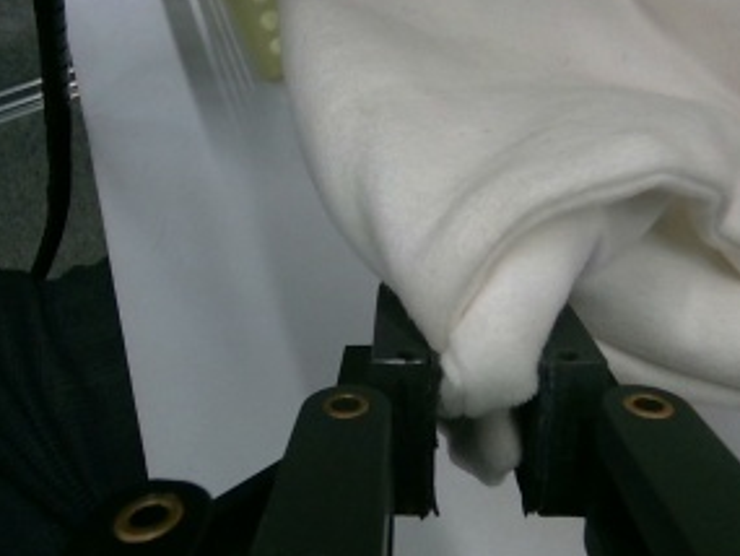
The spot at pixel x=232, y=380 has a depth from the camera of 22.5cm.
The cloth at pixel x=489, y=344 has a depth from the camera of 7.7cm.
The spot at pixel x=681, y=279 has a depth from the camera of 9.4cm.
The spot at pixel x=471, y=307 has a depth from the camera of 8.0cm.
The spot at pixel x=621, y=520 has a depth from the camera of 6.4cm.
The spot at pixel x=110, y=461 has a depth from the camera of 29.8cm.
